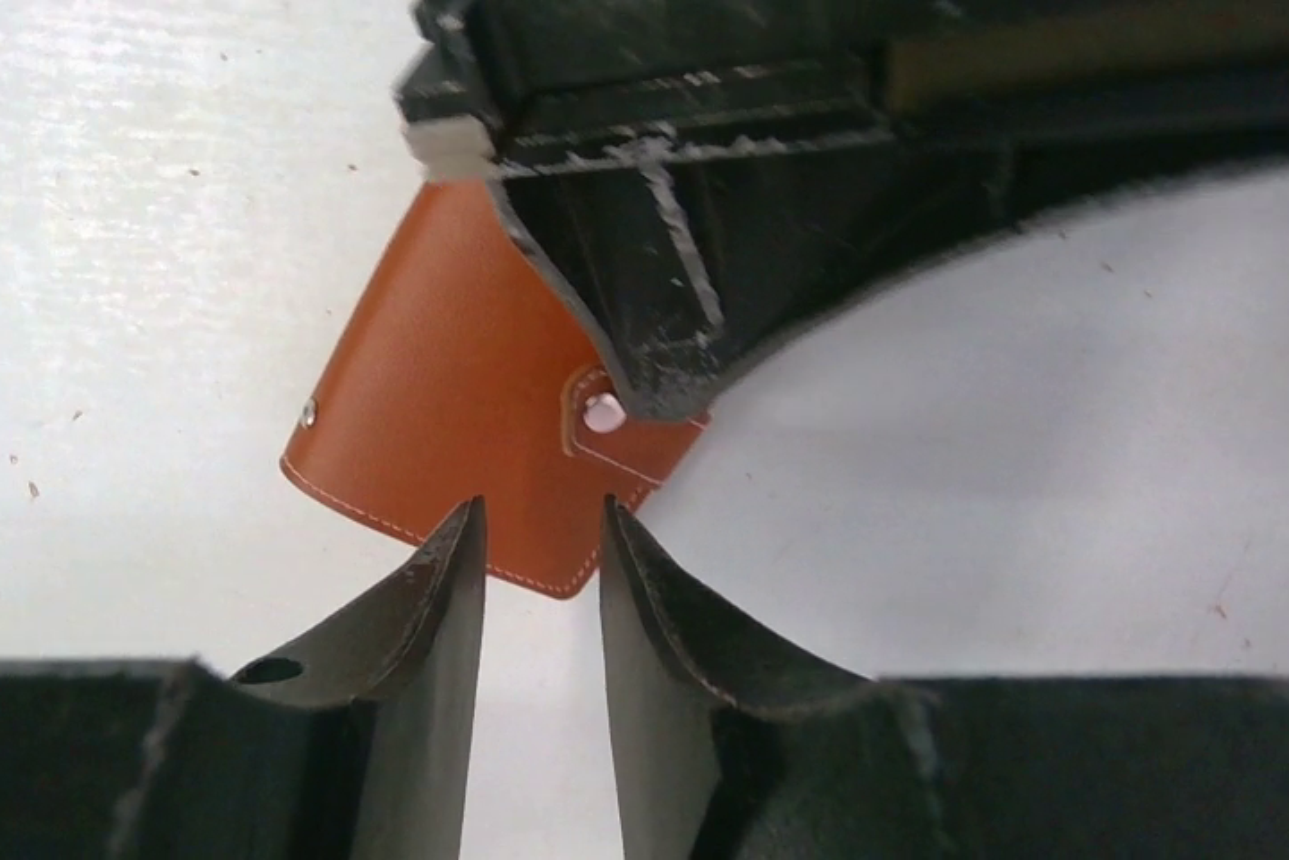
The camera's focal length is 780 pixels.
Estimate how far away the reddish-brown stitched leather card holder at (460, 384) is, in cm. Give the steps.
Actual span ≈ 7.7 cm
Edge pixels: (353, 316), (657, 485)
Span in the image = sqrt((657 - 353)^2 + (485 - 316)^2) = 348 px
Distance = focal length * actual span / span in the image = 780 * 7.7 / 348 = 17.3 cm
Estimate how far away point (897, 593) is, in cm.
22.2
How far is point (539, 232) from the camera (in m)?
0.112
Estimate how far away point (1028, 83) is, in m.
0.064
